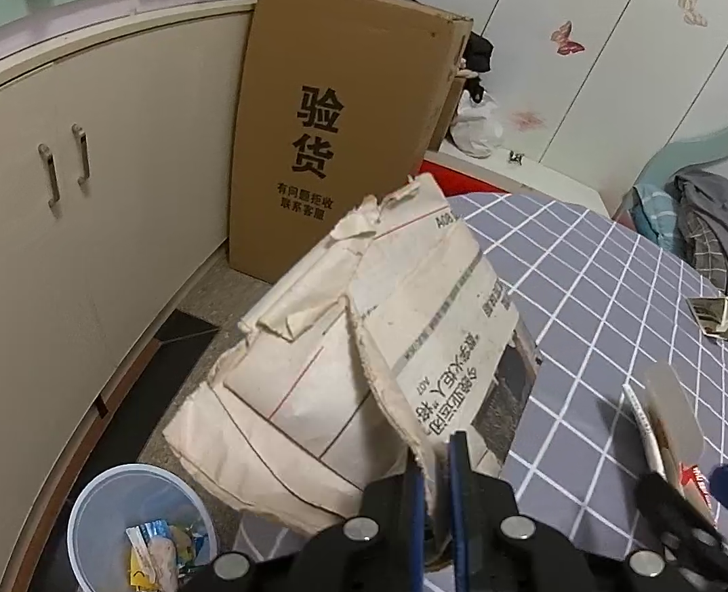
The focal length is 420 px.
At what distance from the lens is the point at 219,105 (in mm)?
881

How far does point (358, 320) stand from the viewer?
5.14 inches

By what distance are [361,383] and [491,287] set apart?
0.08 meters

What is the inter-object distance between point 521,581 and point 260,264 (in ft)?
3.98

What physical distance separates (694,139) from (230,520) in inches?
75.21

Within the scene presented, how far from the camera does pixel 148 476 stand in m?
0.55

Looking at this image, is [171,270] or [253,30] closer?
[253,30]

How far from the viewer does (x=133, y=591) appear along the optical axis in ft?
1.79

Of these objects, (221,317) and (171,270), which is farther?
(221,317)

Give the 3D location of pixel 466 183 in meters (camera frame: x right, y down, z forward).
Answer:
(0.316, -0.364, 1.272)

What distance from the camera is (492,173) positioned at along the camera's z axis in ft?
4.11

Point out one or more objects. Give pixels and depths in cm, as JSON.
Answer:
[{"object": "bin", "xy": [139, 542], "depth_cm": 58.7}, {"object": "crumpled paper sack", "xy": [354, 355], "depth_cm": 12.8}]

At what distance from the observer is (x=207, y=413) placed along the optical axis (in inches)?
4.45

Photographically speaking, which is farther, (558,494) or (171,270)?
(171,270)

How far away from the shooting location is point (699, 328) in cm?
31.2

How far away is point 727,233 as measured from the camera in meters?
0.88

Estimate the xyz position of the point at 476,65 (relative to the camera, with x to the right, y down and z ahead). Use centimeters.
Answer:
(33.2, -76.2, 117.8)

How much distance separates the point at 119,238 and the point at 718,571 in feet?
3.02
